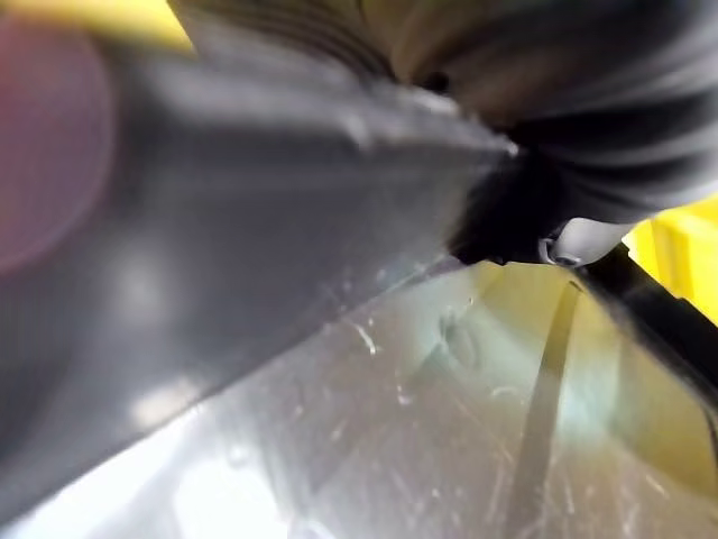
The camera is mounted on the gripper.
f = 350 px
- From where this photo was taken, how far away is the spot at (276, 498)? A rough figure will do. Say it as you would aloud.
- Seven centimetres.
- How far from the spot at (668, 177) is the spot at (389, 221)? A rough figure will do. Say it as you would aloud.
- Six centimetres.
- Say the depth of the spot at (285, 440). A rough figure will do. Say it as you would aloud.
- Seven centimetres.
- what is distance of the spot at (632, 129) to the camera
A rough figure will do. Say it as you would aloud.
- Seven centimetres.
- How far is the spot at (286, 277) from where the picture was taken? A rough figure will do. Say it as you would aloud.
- Six centimetres.
